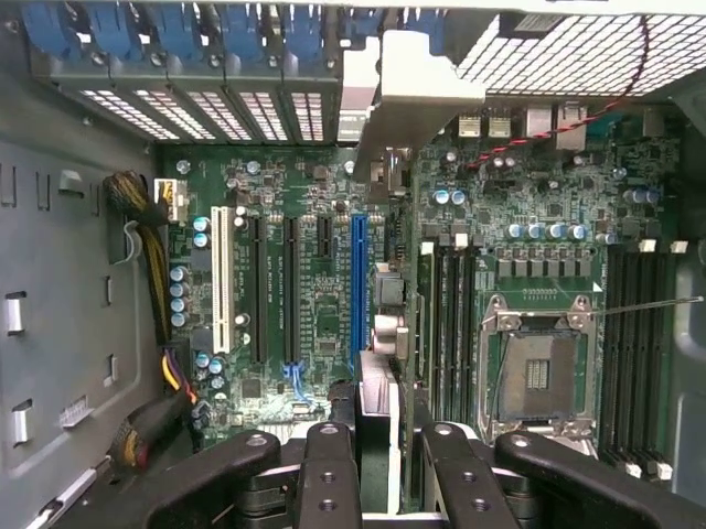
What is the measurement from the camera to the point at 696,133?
26.2 cm

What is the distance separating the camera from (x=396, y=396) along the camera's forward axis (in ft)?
0.42

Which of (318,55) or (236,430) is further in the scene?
(236,430)

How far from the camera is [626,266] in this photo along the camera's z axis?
27.3 cm

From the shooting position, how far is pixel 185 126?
217 mm

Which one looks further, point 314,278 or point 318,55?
point 314,278

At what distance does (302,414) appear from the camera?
0.27m

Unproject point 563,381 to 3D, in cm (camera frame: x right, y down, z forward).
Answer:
(13.6, 7.2, 27.8)

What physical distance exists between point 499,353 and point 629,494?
19.6 cm

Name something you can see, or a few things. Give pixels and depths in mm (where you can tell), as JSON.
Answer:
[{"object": "gpu", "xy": [399, 94]}, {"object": "motherboard", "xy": [519, 198], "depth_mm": 271}, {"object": "blue latches", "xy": [177, 28], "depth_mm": 138}]

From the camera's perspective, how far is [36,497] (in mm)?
154

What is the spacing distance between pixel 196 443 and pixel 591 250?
277 millimetres

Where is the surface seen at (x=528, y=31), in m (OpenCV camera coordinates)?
(0.056, -0.075, 0.135)

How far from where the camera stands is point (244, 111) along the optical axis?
193mm

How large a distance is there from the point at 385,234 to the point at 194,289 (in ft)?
0.40

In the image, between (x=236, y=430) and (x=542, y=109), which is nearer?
(x=542, y=109)

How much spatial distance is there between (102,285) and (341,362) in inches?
5.49

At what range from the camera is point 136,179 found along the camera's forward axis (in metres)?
0.20
